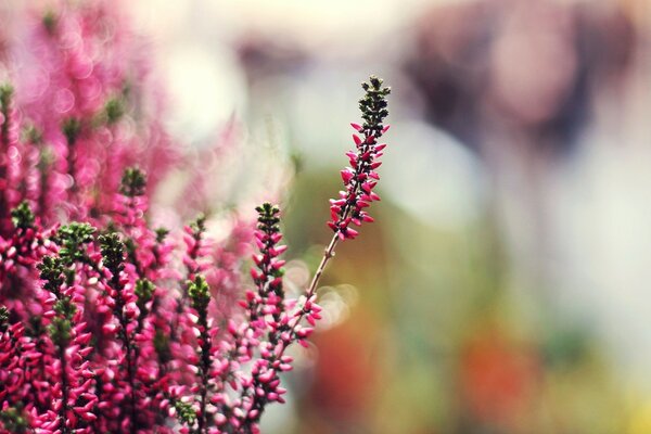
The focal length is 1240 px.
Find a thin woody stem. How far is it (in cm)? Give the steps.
Location: (315, 281)
Edge pixels: (279, 357), (337, 231)
Size in pixels = sqrt((337 - 279)^2 + (357 - 231)^2) = 139 px
Actual size: about 3.8 cm
Depth = focal length * actual size / size in pixels = 1240 * 3.8 / 139 = 33.9 cm
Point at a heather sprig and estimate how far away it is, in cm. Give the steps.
Location: (362, 163)
Edge pixels: (343, 239), (380, 80)
Size in pixels = sqrt((380 - 343)^2 + (239 - 80)^2) = 163 px
Actual size: about 4.3 cm
Depth = focal length * actual size / size in pixels = 1240 * 4.3 / 163 = 32.7 cm
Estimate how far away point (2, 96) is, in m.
0.373
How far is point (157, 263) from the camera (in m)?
0.359
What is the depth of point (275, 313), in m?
0.345
